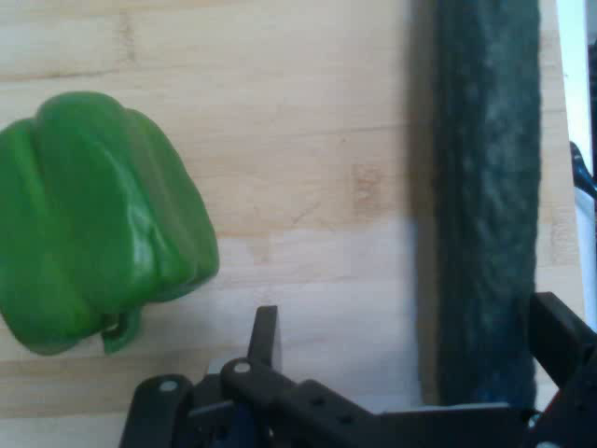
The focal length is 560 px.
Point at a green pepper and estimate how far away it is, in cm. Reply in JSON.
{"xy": [106, 231], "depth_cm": 17.9}
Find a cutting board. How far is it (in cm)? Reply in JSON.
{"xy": [293, 105], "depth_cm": 24.1}
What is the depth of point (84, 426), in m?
0.24
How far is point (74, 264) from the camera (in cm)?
17.9
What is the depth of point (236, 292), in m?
0.24
